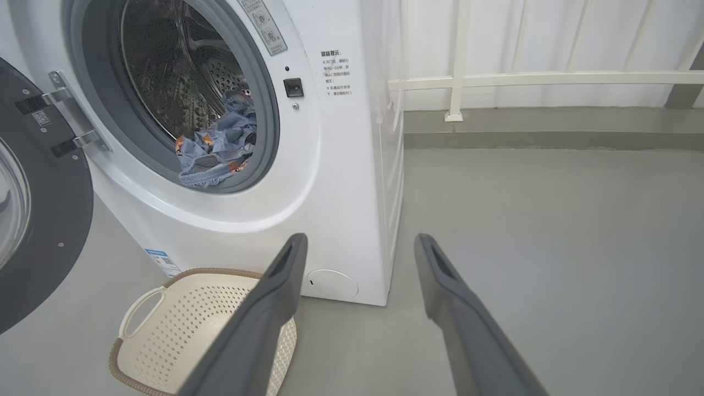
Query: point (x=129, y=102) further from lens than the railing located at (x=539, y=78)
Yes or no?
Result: No
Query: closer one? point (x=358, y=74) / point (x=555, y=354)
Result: point (x=358, y=74)
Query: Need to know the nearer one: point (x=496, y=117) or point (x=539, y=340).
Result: point (x=539, y=340)
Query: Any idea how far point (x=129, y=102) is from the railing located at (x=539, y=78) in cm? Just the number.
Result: 115.6
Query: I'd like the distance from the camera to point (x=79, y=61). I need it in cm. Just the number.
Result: 34.8
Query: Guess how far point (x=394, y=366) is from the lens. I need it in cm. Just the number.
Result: 45.1
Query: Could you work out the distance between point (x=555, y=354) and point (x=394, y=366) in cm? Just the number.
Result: 26.6
